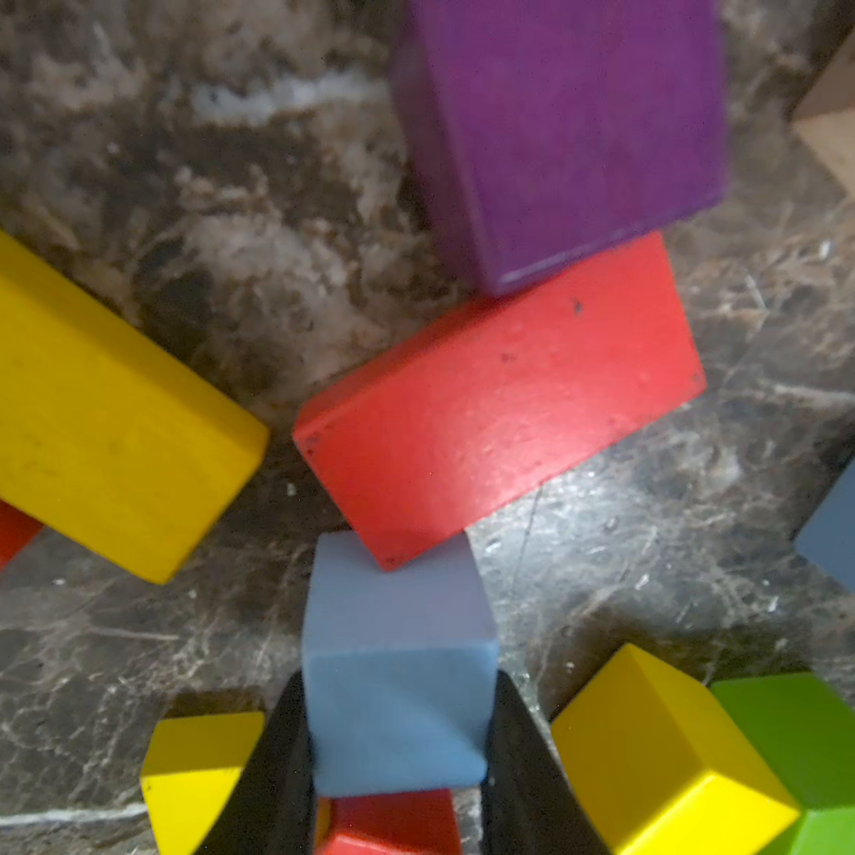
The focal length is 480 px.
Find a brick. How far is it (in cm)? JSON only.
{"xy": [547, 372], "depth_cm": 7.3}
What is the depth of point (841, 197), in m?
0.083
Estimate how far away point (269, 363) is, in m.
0.083
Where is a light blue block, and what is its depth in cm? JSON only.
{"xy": [400, 633], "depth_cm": 7.5}
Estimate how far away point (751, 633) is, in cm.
11.9
